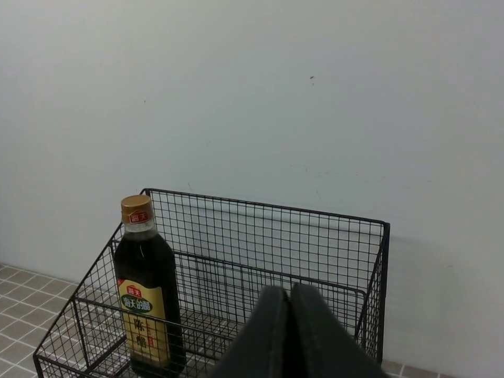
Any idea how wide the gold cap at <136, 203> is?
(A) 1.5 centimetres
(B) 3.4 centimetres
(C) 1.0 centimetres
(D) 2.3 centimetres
(B) 3.4 centimetres

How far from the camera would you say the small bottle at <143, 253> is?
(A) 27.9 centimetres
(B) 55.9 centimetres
(B) 55.9 centimetres

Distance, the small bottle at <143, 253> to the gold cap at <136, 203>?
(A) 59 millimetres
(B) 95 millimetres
(A) 59 millimetres

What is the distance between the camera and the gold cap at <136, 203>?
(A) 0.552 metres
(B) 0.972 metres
(A) 0.552 metres

